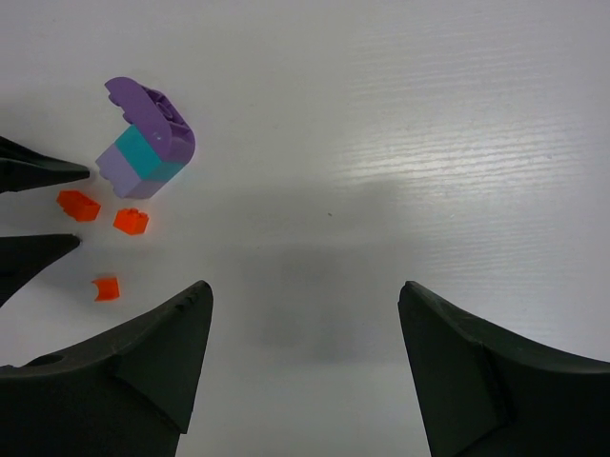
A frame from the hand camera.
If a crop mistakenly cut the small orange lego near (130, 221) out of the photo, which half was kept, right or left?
right
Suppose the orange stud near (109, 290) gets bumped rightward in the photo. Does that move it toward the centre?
yes
